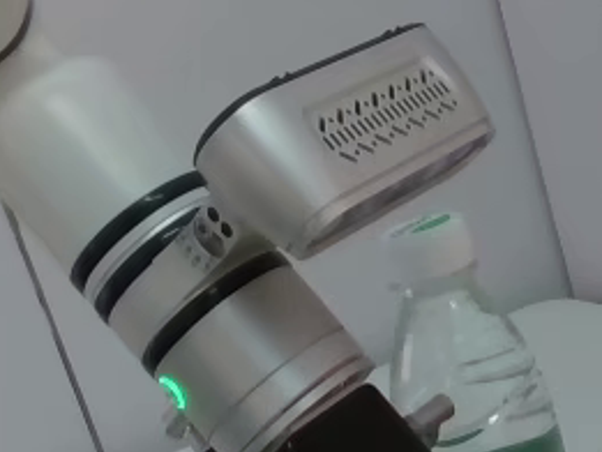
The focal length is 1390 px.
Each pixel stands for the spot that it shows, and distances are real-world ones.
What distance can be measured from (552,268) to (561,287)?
17 mm

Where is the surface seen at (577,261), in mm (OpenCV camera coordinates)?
(202, 25, 1013)

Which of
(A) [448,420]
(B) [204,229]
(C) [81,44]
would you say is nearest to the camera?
(B) [204,229]

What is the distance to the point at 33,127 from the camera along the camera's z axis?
44.6 centimetres

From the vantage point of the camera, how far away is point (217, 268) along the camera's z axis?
1.383ft

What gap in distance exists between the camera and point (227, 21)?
36.99 inches

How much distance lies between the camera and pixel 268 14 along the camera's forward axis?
950 mm

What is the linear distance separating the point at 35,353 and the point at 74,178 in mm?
498

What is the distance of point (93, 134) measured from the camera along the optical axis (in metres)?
0.44

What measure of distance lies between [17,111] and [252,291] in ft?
0.30

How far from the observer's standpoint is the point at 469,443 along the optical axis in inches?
19.29

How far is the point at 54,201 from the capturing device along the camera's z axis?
1.446 ft

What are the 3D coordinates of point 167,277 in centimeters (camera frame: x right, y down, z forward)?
(-3.9, 1.6, 42.3)

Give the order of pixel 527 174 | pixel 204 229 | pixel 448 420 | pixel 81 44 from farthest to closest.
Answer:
pixel 527 174 → pixel 81 44 → pixel 448 420 → pixel 204 229

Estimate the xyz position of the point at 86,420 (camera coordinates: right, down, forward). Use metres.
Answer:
(-0.140, 0.128, 0.930)

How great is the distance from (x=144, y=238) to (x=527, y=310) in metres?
0.62

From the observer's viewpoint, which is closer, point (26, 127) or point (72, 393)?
point (26, 127)

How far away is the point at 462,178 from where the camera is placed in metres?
1.01

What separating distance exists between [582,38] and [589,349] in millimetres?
204

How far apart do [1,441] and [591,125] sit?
43.7 cm

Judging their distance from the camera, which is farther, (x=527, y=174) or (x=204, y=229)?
(x=527, y=174)

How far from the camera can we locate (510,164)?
1.02m
